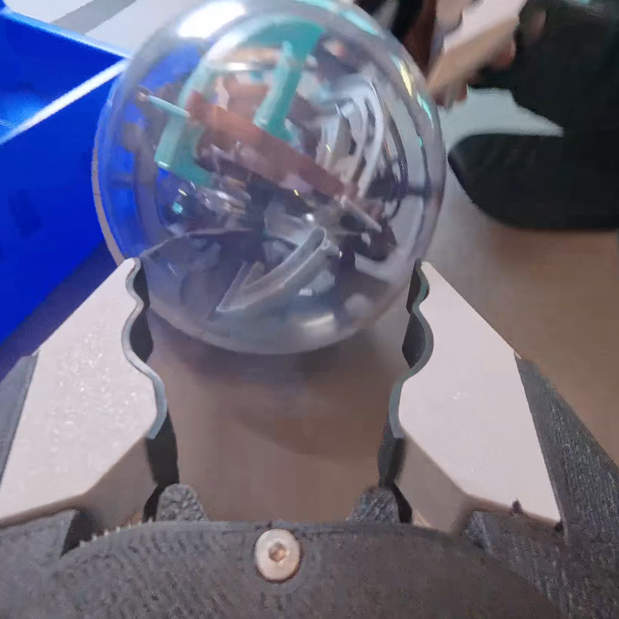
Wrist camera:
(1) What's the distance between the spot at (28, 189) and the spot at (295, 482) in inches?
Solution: Close to 7.3 in.
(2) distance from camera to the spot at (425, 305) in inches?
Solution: Approximately 4.2 in.
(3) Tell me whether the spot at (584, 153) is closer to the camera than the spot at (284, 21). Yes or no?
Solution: No
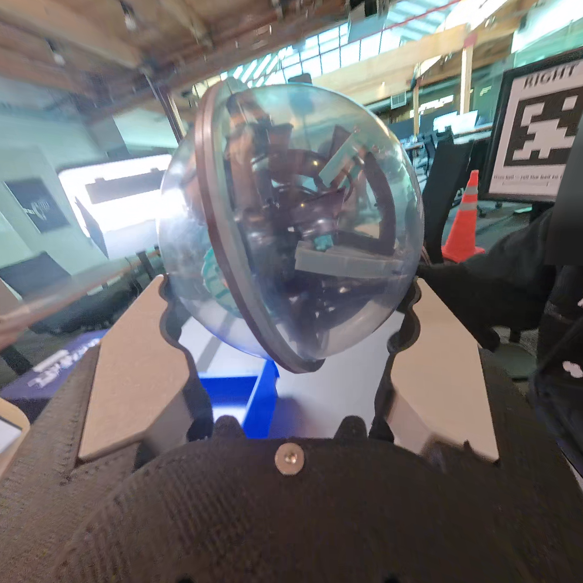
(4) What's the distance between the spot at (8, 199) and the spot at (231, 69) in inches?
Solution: Close to 163.7 in.
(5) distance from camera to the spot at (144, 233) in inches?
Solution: Approximately 28.1 in.
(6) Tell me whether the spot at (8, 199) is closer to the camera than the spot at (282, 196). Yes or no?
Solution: No
